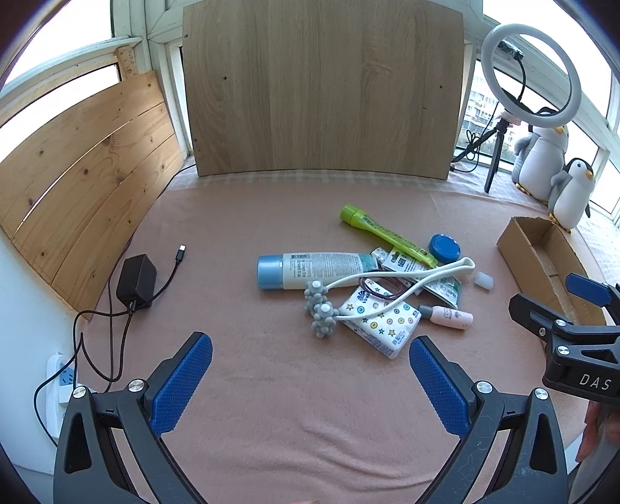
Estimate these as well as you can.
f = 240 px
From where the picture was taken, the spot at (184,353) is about 85 millimeters away.
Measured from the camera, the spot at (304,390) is 207 millimeters away.
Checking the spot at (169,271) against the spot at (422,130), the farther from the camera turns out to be the spot at (422,130).
